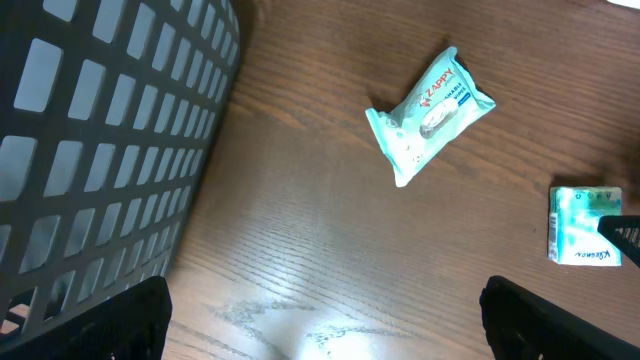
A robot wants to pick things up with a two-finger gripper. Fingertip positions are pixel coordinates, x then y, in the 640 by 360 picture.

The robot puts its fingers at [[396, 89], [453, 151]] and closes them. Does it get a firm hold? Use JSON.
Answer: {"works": true}

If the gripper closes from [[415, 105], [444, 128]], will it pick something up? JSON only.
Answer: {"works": false, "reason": "too_narrow"}

